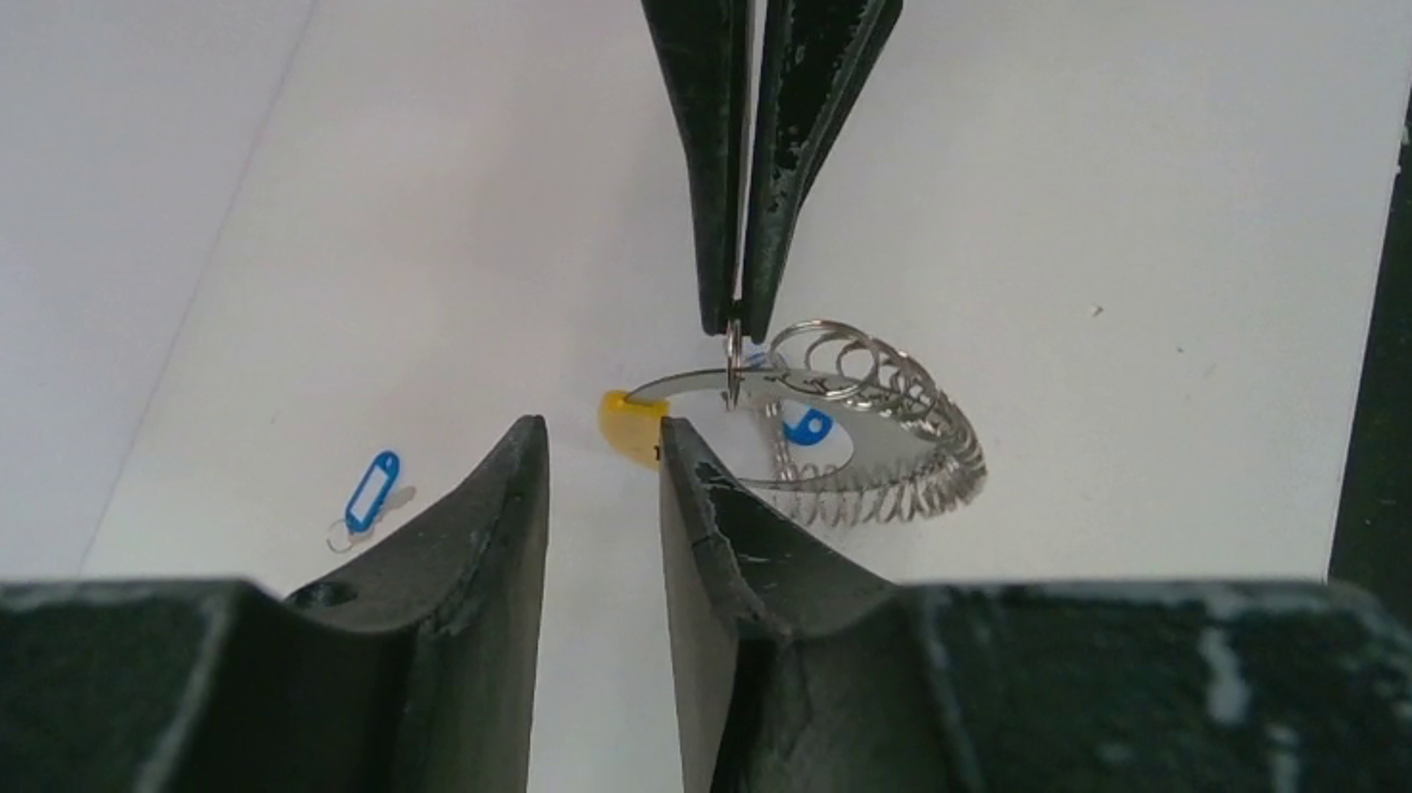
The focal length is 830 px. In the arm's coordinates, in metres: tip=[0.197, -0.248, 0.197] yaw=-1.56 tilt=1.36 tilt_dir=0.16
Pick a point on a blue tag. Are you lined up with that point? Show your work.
Blue tag: at (377, 480)
Where the gripper would land if lowered vertically: (909, 568)
Offset right in the image ≈ -0.282 m
Offset up in the image ≈ 0.074 m
Image right, in the arm's axes = (cos(yaw), sin(yaw)) = (cos(-1.56), sin(-1.56)) = (0.011, -1.000)
Image up, in the arm's axes = (-sin(yaw), cos(yaw)) = (1.000, 0.011)
Move = offset right × image right + offset up × image up = -0.282 × (0.011, -1.000) + 0.074 × (1.000, 0.011) = (0.071, 0.283) m
New position = tip + move = (0.197, -0.248) + (0.071, 0.283) = (0.268, 0.035) m
Length of the move = √(0.071² + 0.283²) = 0.292 m
Lined up (within 0.02 m)? 0.292 ≥ 0.02, so no
